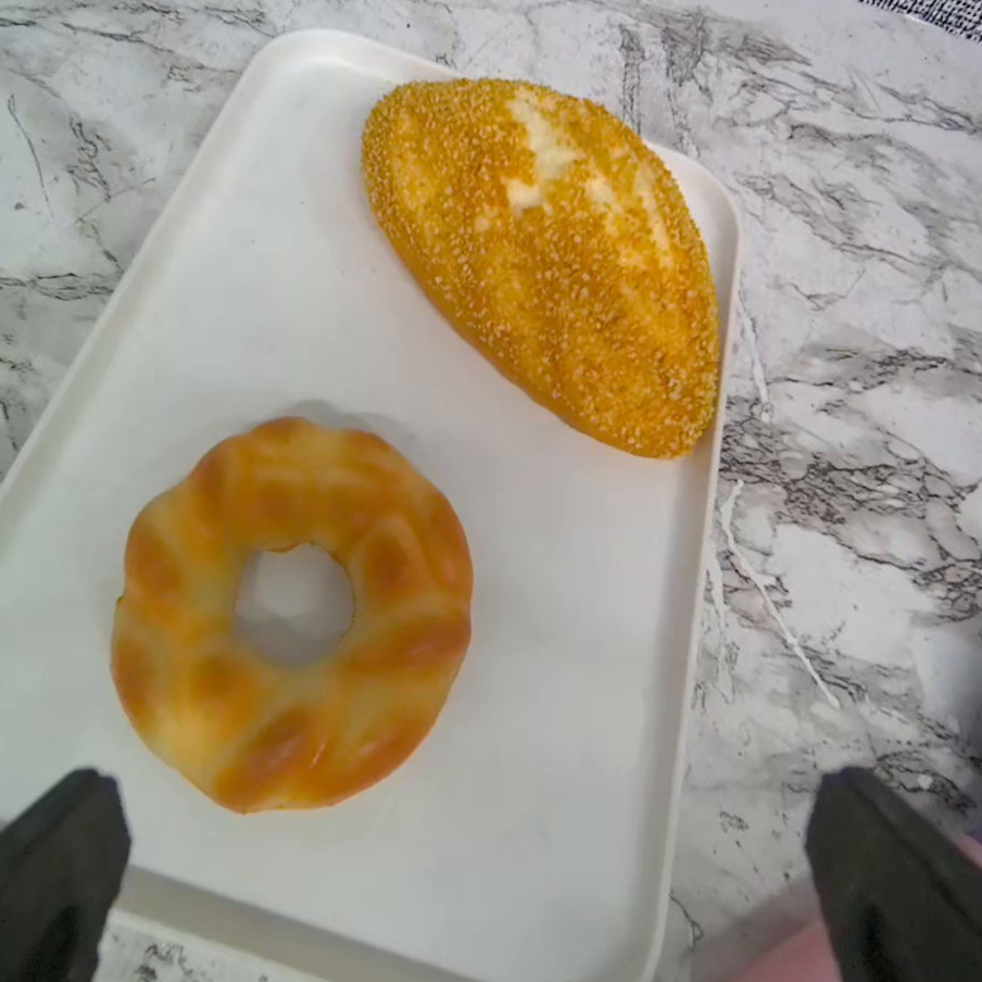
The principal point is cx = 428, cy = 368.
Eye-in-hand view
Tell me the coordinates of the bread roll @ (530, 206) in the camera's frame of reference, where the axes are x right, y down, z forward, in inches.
(1.0, -2.2, 9.4)

